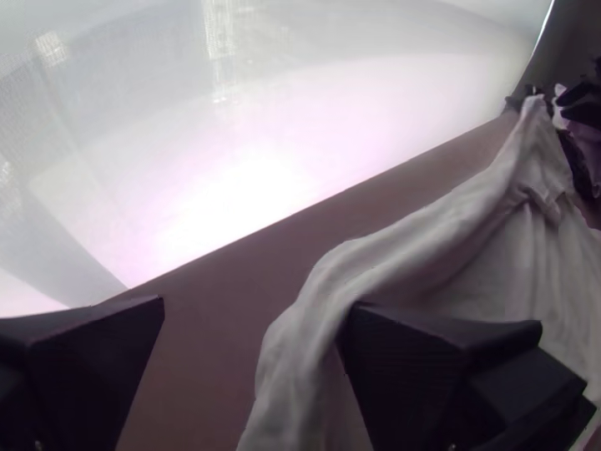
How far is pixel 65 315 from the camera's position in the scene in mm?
52

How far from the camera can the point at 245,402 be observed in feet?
0.477

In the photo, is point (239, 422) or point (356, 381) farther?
point (239, 422)

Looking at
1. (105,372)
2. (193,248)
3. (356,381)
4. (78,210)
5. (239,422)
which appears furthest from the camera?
(193,248)

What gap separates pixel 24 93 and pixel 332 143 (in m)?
0.347

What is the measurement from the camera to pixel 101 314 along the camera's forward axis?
6.0 cm

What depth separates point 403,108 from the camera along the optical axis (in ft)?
1.295

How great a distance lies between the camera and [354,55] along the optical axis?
0.290 meters

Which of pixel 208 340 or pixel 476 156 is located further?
pixel 476 156

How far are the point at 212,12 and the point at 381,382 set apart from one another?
25.1 cm

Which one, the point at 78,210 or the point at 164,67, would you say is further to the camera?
the point at 78,210

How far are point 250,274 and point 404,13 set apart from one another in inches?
13.95

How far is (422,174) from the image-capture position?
25.8 cm

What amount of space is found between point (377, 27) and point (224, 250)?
302mm

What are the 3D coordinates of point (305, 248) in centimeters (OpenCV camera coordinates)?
(0.3, 1.6, 20.2)

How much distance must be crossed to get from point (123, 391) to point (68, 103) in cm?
21.1

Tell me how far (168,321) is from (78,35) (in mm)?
211

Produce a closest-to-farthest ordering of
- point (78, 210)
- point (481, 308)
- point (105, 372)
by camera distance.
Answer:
point (105, 372) → point (481, 308) → point (78, 210)

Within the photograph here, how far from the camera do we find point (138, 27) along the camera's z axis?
147mm

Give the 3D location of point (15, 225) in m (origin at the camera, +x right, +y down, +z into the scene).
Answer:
(-0.279, -0.002, 0.181)

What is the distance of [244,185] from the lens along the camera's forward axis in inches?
13.66

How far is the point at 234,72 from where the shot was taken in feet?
0.751

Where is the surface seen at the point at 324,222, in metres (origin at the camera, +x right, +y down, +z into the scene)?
(0.018, -0.002, 0.215)
